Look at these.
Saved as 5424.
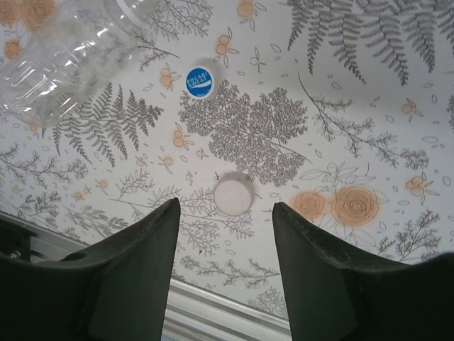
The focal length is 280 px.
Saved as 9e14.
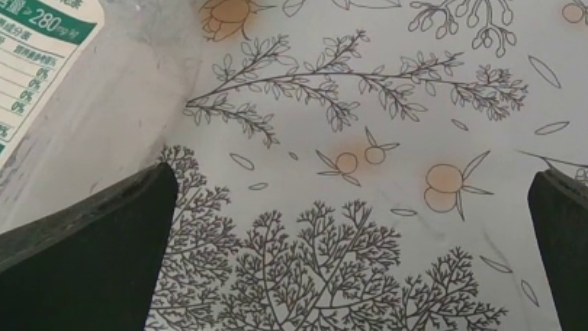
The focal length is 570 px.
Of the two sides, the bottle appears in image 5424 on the left.
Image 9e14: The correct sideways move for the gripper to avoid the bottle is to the right.
